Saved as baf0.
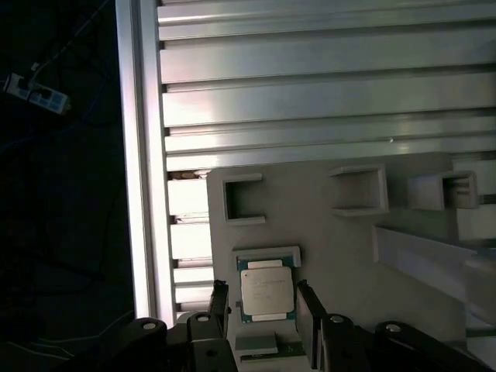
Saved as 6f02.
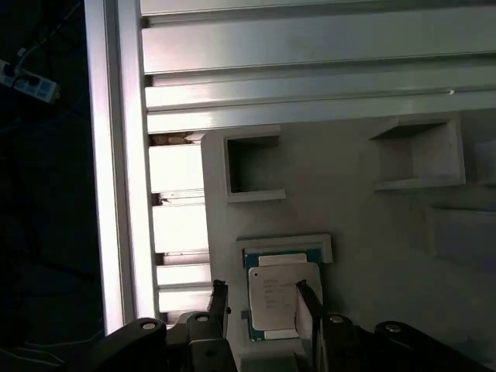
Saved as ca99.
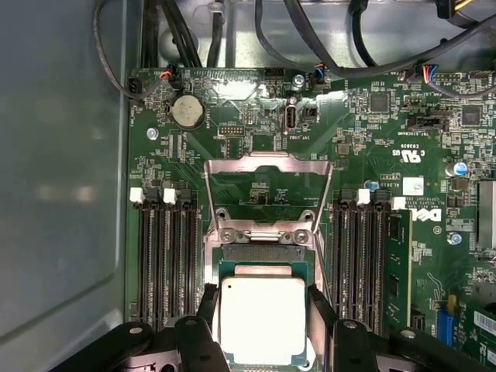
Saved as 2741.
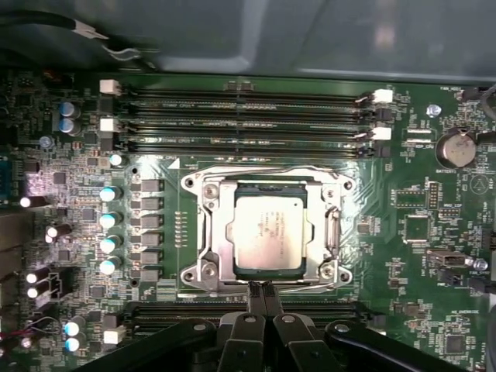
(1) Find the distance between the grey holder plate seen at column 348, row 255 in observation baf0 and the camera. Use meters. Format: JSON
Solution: {"estimate_m": 0.269}
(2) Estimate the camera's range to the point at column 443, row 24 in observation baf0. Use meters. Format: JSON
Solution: {"estimate_m": 0.273}
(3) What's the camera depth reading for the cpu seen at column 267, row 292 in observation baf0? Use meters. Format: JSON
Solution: {"estimate_m": 0.253}
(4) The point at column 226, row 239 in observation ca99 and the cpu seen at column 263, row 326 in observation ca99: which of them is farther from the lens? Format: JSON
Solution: {"estimate": "point at column 226, row 239 in observation ca99"}
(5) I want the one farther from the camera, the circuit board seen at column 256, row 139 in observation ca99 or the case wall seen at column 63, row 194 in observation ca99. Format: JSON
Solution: {"estimate": "circuit board"}
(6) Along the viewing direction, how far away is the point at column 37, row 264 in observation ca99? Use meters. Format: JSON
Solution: {"estimate_m": 0.123}
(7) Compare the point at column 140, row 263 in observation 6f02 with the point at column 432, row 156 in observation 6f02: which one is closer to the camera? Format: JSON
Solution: {"estimate": "point at column 432, row 156 in observation 6f02"}
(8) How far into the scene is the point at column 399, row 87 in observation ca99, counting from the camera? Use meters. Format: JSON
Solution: {"estimate_m": 0.196}
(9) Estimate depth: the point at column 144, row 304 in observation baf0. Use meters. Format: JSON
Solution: {"estimate_m": 0.276}
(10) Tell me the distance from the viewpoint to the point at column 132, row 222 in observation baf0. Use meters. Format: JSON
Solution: {"estimate_m": 0.277}
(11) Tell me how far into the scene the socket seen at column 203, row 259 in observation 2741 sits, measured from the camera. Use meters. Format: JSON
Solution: {"estimate_m": 0.180}
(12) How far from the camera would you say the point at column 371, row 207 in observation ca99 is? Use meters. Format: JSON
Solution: {"estimate_m": 0.189}
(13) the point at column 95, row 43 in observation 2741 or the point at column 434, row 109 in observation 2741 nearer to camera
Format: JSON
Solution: {"estimate": "point at column 95, row 43 in observation 2741"}
